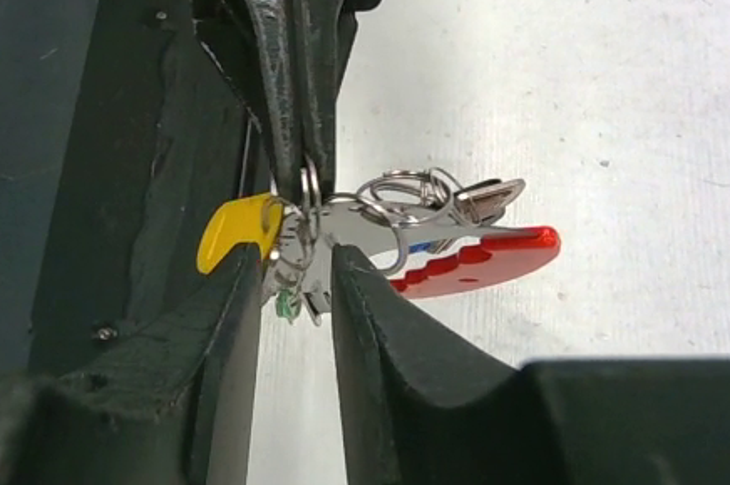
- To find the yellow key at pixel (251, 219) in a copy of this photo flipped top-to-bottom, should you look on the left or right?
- Left
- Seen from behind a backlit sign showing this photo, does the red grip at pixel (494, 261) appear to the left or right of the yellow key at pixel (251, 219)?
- Left
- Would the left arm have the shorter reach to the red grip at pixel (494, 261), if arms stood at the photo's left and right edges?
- No
